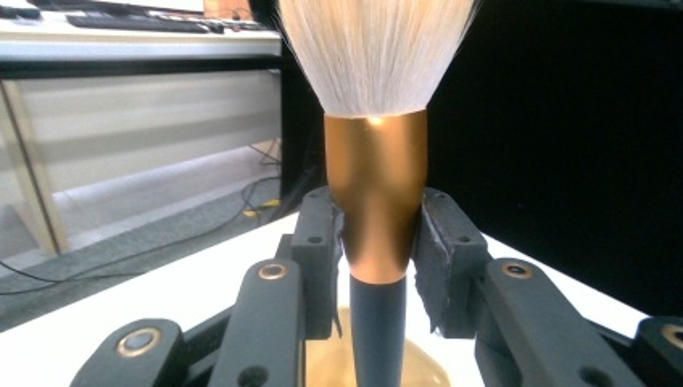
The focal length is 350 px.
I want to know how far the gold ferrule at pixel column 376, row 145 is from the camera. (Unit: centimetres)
8.1
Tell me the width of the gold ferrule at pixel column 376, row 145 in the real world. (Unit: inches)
0.9
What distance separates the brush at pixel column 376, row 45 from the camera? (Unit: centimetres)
7.5
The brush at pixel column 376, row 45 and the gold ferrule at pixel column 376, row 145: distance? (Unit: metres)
0.022
